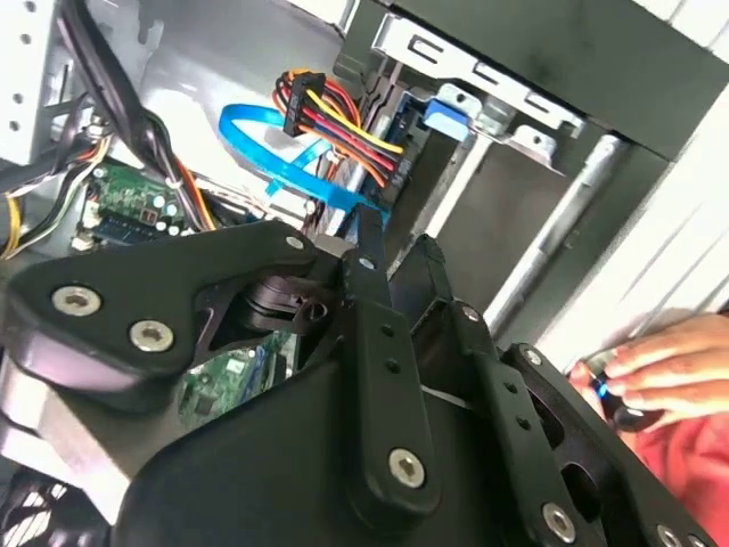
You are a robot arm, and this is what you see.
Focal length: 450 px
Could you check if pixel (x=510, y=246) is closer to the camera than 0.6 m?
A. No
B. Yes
B
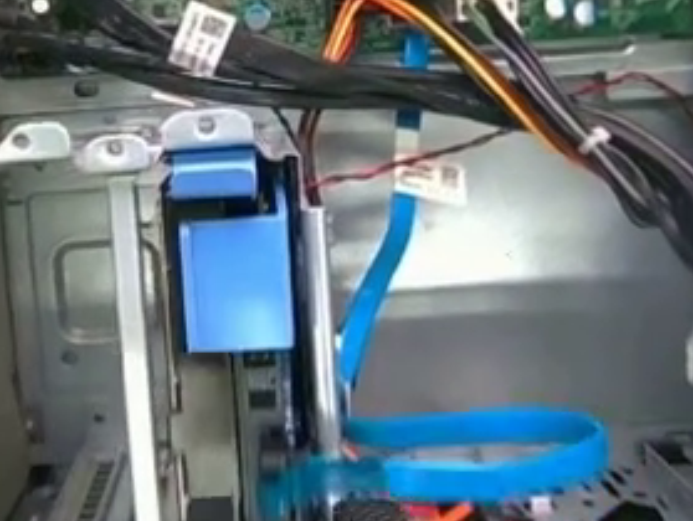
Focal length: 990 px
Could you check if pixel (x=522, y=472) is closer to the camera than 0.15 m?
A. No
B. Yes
A
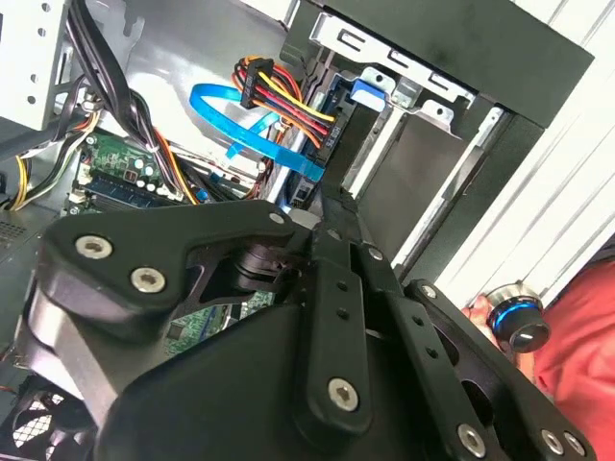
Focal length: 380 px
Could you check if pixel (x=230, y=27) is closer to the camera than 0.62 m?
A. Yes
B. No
A
